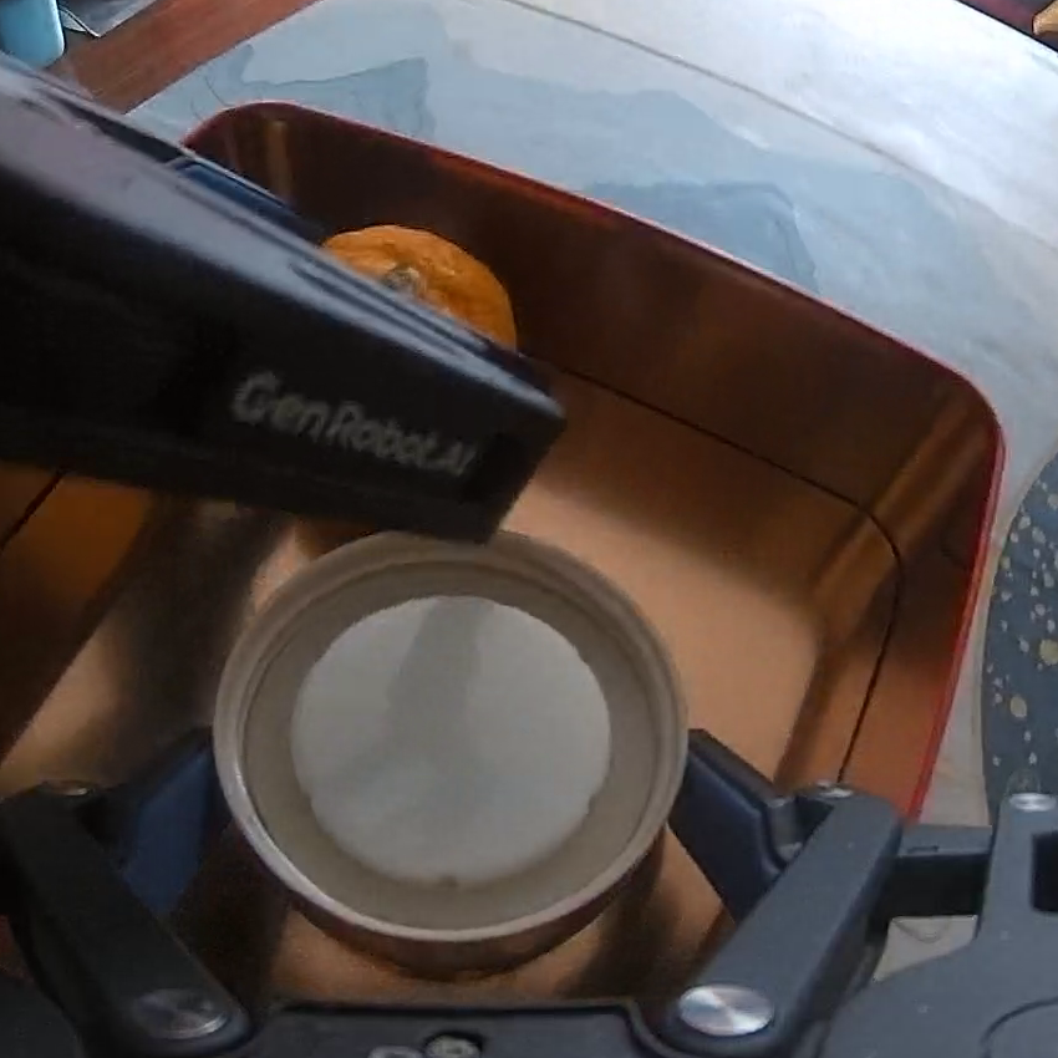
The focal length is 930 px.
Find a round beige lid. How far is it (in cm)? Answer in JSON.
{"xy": [451, 739], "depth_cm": 12.6}
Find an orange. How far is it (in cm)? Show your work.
Position in the image: (463, 285)
Endpoints: (351, 230), (513, 312)
Apparent size = sqrt((513 - 351)^2 + (312 - 230)^2) = 182 px
Actual size: about 3.6 cm
Depth = focal length * actual size / apparent size = 930 * 3.6 / 182 = 18.4 cm
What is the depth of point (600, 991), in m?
0.16
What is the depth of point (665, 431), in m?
0.22
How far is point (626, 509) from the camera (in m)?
0.21
